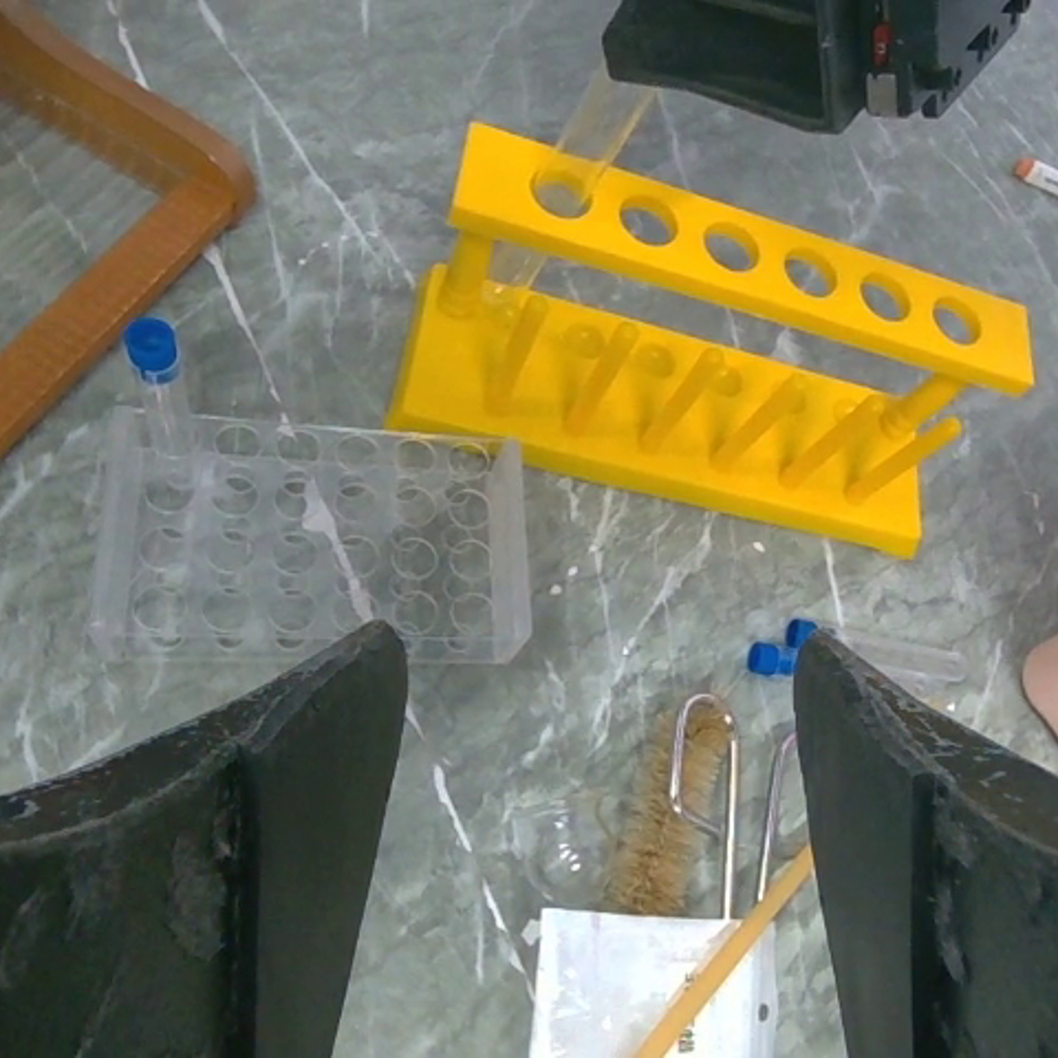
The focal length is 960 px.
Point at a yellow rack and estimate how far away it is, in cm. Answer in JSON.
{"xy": [774, 263], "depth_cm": 34.6}
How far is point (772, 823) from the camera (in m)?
0.354
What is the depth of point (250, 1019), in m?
0.090
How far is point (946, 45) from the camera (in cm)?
18.6
